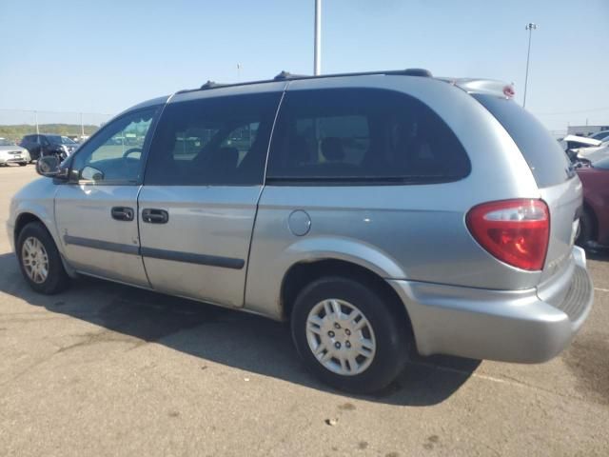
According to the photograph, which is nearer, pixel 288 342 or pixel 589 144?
pixel 288 342

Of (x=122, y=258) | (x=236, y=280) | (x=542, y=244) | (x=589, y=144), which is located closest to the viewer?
(x=542, y=244)

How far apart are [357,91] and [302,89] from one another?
16.2 inches

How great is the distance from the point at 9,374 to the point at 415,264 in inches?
107

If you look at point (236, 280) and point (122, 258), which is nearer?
point (236, 280)

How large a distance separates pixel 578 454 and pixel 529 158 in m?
1.48

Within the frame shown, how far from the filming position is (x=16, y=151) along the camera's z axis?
22.8m

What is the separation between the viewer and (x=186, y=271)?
3.56 m

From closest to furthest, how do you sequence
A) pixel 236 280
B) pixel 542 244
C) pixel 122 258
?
pixel 542 244 < pixel 236 280 < pixel 122 258

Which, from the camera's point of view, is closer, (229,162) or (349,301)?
(349,301)

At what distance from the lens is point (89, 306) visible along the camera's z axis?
14.7 ft

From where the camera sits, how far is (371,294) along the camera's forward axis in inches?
109

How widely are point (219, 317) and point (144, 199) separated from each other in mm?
1215

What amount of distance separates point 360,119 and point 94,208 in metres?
2.40

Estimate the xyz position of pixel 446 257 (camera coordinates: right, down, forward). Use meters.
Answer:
(0.72, 0.15, 2.49)

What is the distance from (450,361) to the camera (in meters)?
3.37

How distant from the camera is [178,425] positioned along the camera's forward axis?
266cm

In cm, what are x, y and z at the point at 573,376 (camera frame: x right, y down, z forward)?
(172, 95, 315)

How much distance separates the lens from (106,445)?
2496 millimetres

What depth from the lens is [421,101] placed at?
8.87 feet

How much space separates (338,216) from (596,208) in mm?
4585

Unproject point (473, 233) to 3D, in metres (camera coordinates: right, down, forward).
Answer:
(0.83, 0.03, 2.42)

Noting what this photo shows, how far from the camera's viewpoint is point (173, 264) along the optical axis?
3.61 meters
